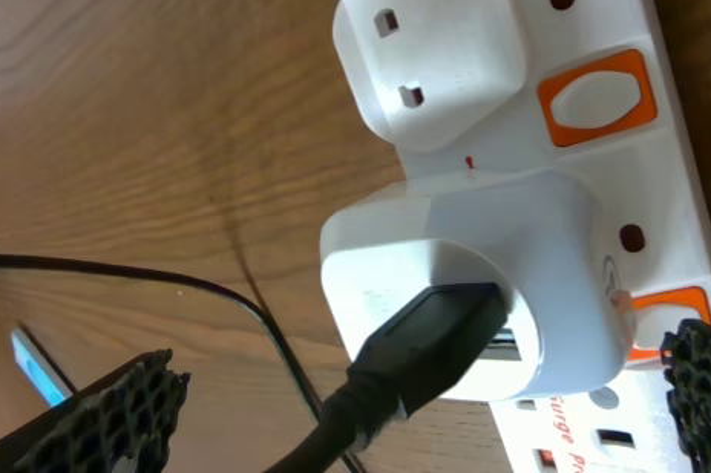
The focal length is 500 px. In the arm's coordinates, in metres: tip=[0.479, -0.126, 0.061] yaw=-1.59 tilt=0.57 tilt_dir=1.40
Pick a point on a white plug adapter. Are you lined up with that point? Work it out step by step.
White plug adapter: pixel (434, 61)
Going straight down, the gripper lands at: (526, 242)
Error right in the picture ≈ -0.015 m
Error up in the picture ≈ 0.055 m
Picture right, in the arm's axes = (cos(yaw), sin(yaw)) = (cos(-1.59), sin(-1.59)) = (-0.019, -1.000)
Picture up, in the arm's axes = (-sin(yaw), cos(yaw)) = (1.000, -0.019)
Move = error right × picture right + error up × picture up = -0.015 × (-0.019, -1.000) + 0.055 × (1.000, -0.019) = (0.055, 0.014) m
New position = tip + move = (0.479, -0.126) + (0.055, 0.014) = (0.534, -0.112) m
Distance to move = √(0.055² + 0.014²) = 0.057 m
Lined up (within 0.02 m)? 0.057 ≥ 0.02, so no
